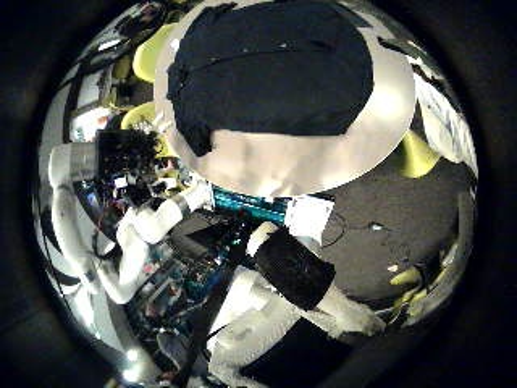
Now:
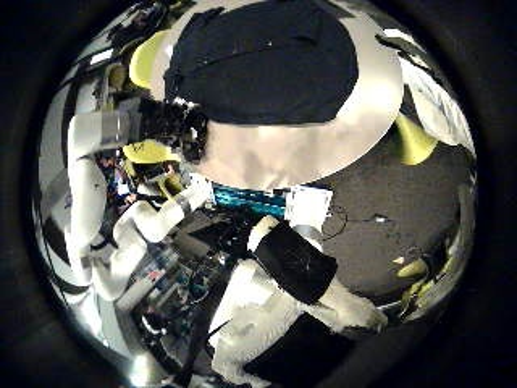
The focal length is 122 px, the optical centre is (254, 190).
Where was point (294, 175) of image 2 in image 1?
[298, 185]
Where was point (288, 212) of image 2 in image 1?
[288, 219]
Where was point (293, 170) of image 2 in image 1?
[297, 181]
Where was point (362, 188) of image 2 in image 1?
[362, 197]
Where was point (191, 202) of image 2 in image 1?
[190, 204]
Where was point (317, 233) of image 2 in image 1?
[317, 243]
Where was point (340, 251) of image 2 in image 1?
[337, 257]
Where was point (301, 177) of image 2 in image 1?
[305, 187]
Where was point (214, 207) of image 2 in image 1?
[212, 209]
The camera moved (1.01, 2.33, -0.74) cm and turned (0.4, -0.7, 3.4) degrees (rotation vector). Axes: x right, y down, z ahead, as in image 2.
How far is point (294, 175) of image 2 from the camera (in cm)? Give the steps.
In image 1: (298, 185)
Lens distortion: small
Corrected for the turn = (298, 185) rotated by (-0.4, 0.7, -3.4) degrees = (299, 183)
Disparity in y = 183 - 175 = 8 px, too small to triangulate
Depth by eye ≈ 29.9 cm
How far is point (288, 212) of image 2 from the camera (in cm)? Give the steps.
In image 1: (288, 219)
Lens distortion: small
Corrected for the turn = (288, 219) rotated by (-0.4, 0.7, -3.4) degrees = (291, 218)
Disparity in y = 218 - 212 = 6 px, too small to triangulate
Depth by eye ≈ 42.1 cm
